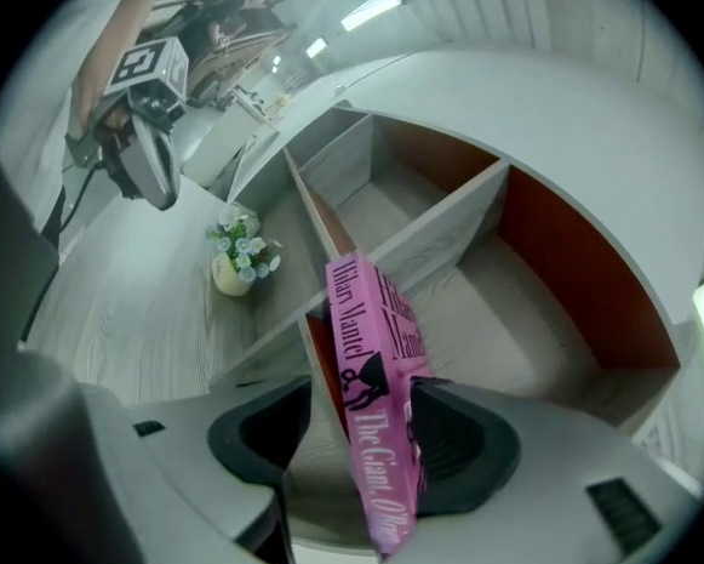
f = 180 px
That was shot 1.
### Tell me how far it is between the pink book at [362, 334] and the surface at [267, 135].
roughly 104.8 inches

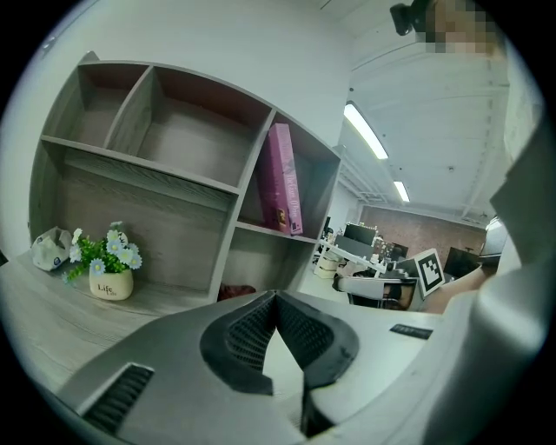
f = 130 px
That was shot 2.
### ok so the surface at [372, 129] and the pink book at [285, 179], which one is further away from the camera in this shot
the surface at [372, 129]

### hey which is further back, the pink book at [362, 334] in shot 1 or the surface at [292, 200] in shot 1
the surface at [292, 200] in shot 1

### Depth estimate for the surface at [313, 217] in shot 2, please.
roughly 16.8 inches

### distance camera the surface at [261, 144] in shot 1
roughly 64.7 inches

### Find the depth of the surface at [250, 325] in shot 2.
roughly 2.5 inches

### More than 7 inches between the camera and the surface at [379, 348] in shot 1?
no

